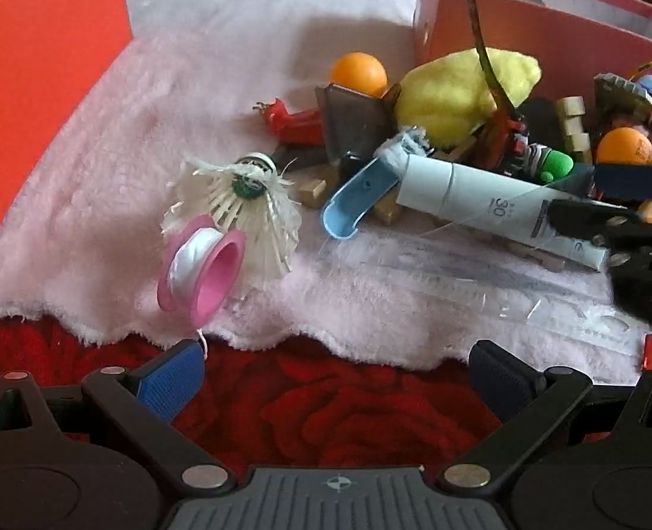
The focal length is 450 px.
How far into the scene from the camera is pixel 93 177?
0.820 ft

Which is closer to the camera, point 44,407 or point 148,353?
point 44,407

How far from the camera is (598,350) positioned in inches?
7.17

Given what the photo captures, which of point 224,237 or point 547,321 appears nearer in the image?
point 224,237

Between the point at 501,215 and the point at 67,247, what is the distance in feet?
0.753

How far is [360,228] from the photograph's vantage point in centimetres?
22.6

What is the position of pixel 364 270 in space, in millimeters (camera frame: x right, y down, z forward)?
(18, 3, 209)

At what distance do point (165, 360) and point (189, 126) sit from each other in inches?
8.35

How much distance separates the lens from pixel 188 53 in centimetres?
36.3

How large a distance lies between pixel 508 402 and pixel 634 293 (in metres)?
0.060

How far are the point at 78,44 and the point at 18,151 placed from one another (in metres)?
0.119

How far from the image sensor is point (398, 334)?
187 mm

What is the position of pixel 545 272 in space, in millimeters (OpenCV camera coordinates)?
(114, 5, 214)

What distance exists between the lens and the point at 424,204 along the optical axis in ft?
0.703

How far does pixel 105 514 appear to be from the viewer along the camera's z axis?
0.167 feet

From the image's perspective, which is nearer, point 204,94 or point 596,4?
point 204,94

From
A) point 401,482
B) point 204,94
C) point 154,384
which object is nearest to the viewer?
point 401,482

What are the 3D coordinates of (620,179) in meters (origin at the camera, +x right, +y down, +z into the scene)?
(0.147, -0.041, 0.185)

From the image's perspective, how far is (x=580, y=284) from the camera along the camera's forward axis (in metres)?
0.210

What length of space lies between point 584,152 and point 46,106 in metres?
0.361

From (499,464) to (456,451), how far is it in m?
0.103

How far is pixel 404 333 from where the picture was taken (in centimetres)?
18.8

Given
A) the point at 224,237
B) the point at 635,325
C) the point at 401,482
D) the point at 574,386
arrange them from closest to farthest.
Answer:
1. the point at 401,482
2. the point at 574,386
3. the point at 224,237
4. the point at 635,325
